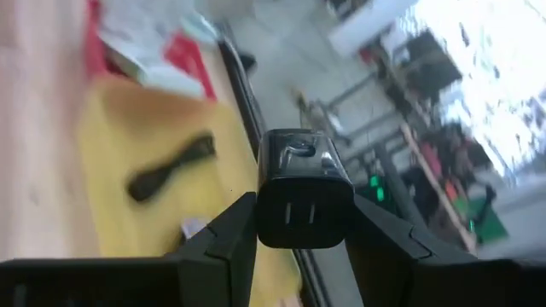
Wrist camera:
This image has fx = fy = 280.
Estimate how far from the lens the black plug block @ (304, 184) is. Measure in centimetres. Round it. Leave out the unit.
9
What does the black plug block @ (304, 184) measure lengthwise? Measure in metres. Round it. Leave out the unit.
0.05
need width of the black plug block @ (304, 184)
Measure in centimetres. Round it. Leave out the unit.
3
